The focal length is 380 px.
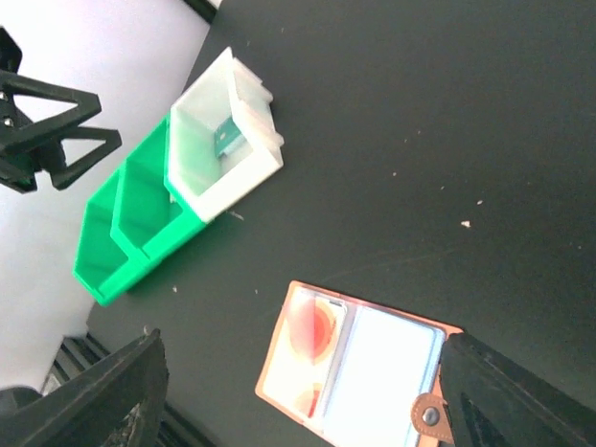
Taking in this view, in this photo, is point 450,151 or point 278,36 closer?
point 450,151

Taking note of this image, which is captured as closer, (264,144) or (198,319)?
(264,144)

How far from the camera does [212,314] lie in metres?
0.41

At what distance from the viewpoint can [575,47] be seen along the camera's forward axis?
0.851 ft

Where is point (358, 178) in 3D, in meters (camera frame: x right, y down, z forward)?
(0.056, -0.041, 0.346)

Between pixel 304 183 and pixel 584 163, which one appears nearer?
pixel 584 163

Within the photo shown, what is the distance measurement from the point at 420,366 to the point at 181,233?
1.041 ft

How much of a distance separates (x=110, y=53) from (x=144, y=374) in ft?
2.54

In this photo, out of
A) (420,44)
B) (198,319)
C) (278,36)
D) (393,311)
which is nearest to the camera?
(393,311)

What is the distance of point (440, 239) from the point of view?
0.895 feet

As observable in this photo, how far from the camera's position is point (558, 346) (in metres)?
0.20

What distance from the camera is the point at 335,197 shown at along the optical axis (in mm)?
355

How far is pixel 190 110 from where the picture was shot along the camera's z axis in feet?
1.68

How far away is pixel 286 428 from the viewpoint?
299 millimetres

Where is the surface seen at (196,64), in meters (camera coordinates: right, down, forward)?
(-0.203, -0.320, 0.748)

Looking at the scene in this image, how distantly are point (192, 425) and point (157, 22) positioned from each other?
0.74 meters

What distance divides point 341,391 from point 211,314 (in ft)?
0.64

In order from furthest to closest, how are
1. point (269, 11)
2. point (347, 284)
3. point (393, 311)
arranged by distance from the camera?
point (269, 11) > point (347, 284) > point (393, 311)

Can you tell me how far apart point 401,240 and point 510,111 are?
0.12m

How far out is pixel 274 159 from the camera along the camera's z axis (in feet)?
1.28

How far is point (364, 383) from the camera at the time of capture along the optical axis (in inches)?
10.24

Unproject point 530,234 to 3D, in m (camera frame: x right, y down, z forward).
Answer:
(0.146, 0.007, 0.235)

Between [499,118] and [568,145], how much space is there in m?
0.05
